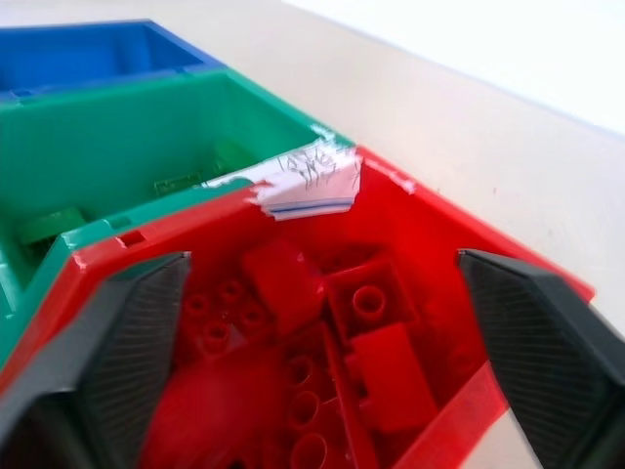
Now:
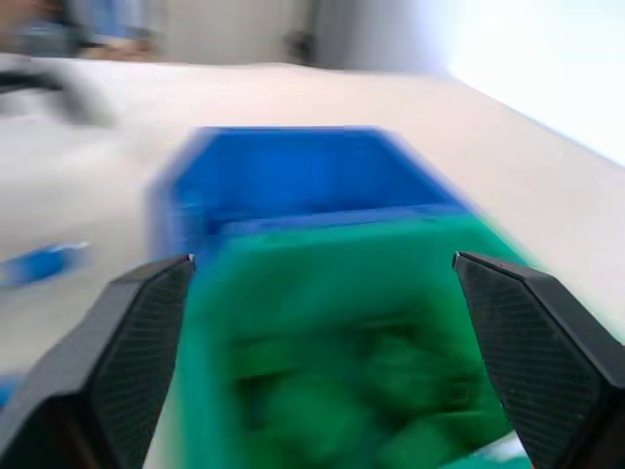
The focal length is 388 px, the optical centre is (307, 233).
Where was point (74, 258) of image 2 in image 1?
out of view
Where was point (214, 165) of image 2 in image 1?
out of view
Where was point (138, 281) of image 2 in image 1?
on the gripper
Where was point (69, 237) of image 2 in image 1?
out of view
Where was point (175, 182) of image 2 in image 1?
out of view
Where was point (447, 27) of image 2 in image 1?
out of view
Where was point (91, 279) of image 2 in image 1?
out of view
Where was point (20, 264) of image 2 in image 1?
out of view
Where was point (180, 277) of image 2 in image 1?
on the gripper
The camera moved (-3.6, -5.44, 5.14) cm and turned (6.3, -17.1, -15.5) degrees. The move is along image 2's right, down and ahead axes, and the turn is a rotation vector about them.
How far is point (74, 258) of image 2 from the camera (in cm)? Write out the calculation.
Match in image 1: out of view, so can't triangulate
Estimated depth: about 25.6 cm
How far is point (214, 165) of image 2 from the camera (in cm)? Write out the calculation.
Match in image 1: out of view, so can't triangulate
Estimated depth: about 27.8 cm
